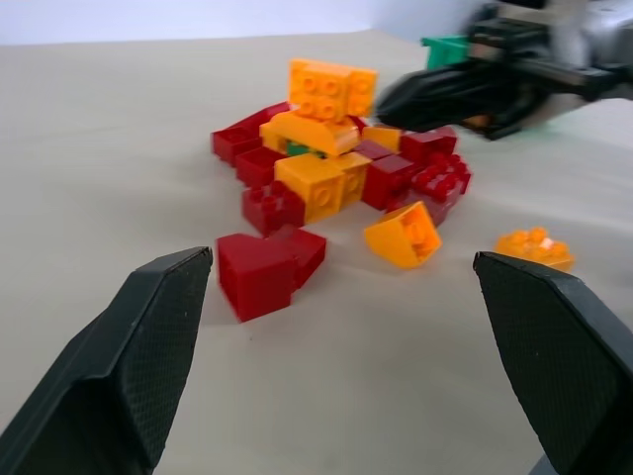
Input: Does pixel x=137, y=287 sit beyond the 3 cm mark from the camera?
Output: yes
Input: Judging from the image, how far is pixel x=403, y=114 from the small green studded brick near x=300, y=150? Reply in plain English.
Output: About 7.8 cm, straight-line.
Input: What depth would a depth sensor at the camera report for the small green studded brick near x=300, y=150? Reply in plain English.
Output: I'd estimate 27.6 cm.
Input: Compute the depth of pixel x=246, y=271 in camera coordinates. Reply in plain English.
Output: Close to 16.8 cm.
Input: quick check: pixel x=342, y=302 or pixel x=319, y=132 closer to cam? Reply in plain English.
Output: Pixel x=342, y=302, by the look of it.
